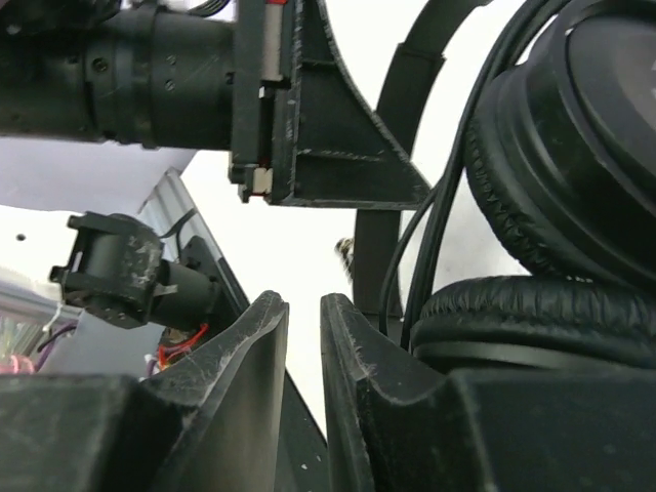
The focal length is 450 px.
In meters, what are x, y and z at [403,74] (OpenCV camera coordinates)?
(0.035, -0.079, 0.206)

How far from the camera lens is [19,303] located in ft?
2.080

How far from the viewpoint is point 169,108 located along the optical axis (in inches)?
6.99

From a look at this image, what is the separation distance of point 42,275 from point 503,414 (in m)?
0.385

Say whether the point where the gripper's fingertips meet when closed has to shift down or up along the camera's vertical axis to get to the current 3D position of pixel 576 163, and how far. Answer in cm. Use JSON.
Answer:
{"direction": "up", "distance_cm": 3.4}

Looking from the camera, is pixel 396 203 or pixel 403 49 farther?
pixel 396 203

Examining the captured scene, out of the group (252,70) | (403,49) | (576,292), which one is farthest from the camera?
(403,49)

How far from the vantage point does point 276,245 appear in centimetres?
43.9

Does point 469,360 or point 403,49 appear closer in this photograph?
point 469,360

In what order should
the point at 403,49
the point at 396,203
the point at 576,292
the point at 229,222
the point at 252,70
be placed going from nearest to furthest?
1. the point at 576,292
2. the point at 252,70
3. the point at 403,49
4. the point at 396,203
5. the point at 229,222

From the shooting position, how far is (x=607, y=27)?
0.101m

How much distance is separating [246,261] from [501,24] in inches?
12.32

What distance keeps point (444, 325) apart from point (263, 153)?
0.107m

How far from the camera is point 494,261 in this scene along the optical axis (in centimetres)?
28.5

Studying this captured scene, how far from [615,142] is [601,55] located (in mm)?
23

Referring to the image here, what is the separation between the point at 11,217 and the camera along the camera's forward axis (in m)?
0.339

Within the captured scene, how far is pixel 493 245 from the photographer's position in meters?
0.290

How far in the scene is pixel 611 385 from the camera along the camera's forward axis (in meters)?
0.034

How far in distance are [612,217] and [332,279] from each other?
0.291 m

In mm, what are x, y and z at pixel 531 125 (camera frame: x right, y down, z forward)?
(44, -26, 97)

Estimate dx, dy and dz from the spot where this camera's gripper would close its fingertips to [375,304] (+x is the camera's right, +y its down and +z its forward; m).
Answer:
(0.032, 0.011, 0.074)

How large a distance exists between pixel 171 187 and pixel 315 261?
349 mm

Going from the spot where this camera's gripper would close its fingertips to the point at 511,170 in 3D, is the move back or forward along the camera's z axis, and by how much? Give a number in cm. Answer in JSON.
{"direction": "back", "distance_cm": 4.8}

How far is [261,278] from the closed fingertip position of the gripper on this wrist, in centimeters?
29.2

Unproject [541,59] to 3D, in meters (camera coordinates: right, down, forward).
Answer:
(0.047, -0.041, 0.098)

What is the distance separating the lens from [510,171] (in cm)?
10.1

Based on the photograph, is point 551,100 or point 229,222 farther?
point 229,222
